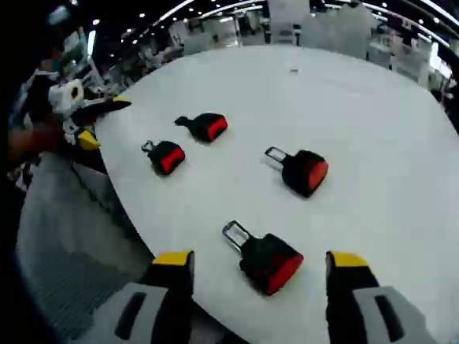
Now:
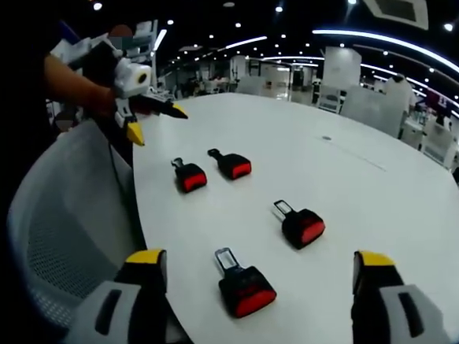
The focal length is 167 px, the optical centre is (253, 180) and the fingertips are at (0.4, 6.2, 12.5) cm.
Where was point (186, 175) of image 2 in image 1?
[161, 157]
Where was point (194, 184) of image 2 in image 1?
[173, 162]
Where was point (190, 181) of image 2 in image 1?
[168, 160]
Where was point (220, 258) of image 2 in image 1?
[231, 235]
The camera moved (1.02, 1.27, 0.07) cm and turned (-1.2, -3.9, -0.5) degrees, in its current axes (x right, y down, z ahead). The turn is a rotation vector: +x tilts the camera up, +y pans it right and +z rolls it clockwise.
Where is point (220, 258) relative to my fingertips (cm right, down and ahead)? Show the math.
Same point in image 1: (231, 235)
Lens distortion: too large to triangulate
Depth by eye ≈ 19.6 cm
Right of the camera ≈ -4.2 cm
Down from the camera ≈ 10.0 cm
Offset = (right, down, depth) - fingertips = (-4.2, 10.0, 19.6) - (0.4, 6.2, 12.5) = (-4.6, 3.8, 7.1) cm
Would the fingertips close on that exact spot? no
